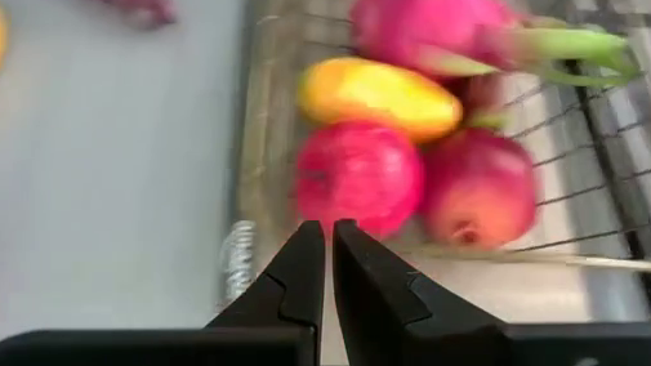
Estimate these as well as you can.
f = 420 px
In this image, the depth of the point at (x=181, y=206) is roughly 0.285 m.
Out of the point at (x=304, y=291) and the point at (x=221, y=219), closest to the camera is the point at (x=304, y=291).
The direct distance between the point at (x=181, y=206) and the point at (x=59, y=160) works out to 0.091 m.
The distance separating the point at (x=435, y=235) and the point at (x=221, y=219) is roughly 0.142 m.
